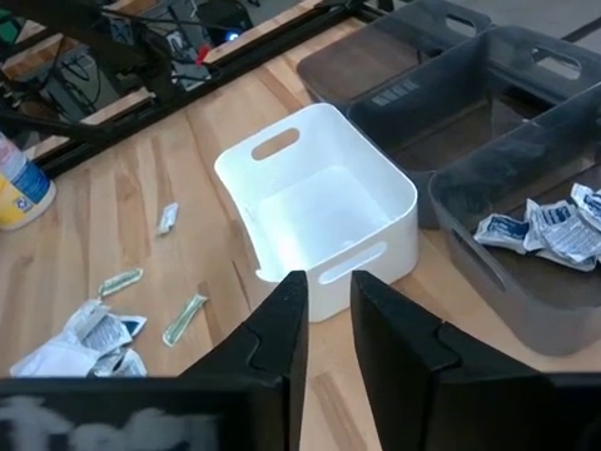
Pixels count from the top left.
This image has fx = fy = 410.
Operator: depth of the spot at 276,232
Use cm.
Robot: The camera sees the spot at 276,232 at a depth of 43.8 centimetres.
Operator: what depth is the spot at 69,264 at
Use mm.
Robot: Relative to the camera, the spot at 69,264 sits at a depth of 530 millimetres.
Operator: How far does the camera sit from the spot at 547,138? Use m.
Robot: Seen from the camera, the spot at 547,138 lies at a depth of 0.324 metres.
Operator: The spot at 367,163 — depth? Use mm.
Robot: From the lens, the spot at 367,163 is about 385 millimetres away.
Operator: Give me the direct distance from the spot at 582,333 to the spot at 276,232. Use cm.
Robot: A string stretched from the spot at 582,333 to the spot at 276,232 would measure 28.1 centimetres.
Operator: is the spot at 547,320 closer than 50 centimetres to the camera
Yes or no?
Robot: Yes
